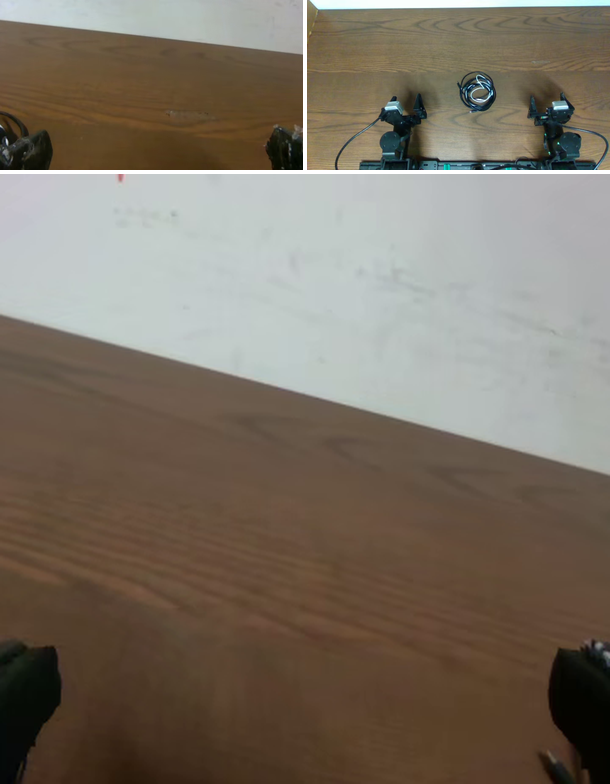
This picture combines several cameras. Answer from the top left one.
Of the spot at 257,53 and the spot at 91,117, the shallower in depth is the spot at 91,117.
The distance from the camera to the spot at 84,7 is 57.8 centimetres.
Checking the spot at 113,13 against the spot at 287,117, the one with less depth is the spot at 287,117.
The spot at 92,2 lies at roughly 56.9 centimetres from the camera.
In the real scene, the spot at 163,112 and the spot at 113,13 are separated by 34.7 centimetres, point to point.
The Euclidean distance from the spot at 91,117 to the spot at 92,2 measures 36.1 centimetres.
